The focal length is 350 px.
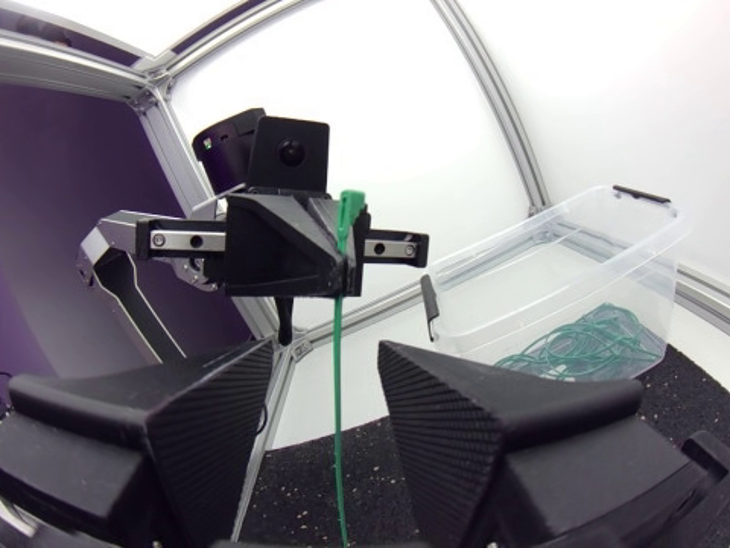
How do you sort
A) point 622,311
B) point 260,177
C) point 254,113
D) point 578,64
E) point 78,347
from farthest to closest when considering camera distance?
point 78,347
point 578,64
point 622,311
point 254,113
point 260,177

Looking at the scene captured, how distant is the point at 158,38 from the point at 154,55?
6.4cm

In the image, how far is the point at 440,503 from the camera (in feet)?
0.250

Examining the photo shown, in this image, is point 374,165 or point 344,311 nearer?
point 374,165

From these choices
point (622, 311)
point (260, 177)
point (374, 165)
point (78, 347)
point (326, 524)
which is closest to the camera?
point (260, 177)

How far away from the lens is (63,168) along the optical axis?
119.8 centimetres

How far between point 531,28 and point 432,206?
1.493ft

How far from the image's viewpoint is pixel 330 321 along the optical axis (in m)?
0.846

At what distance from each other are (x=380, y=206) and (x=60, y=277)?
1445mm

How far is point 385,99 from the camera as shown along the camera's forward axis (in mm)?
705

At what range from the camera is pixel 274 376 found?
2.316 ft

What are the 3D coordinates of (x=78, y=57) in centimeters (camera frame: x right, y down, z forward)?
(-48.9, -37.6, 35.1)

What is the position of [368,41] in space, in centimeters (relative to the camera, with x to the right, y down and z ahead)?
(2.1, -52.5, 66.0)

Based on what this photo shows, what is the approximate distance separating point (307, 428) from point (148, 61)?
84.1cm

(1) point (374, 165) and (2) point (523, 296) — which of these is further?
(1) point (374, 165)

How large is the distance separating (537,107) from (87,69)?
879mm

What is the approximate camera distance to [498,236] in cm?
40.6

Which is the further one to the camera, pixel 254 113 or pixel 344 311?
pixel 344 311

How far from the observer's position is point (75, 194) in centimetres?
126.4

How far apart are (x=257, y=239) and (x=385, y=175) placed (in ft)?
2.122

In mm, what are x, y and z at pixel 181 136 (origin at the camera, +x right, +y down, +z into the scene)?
(-428, -325, 687)

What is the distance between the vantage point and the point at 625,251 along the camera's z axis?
0.755 feet

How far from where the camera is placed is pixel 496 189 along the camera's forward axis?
76.9cm
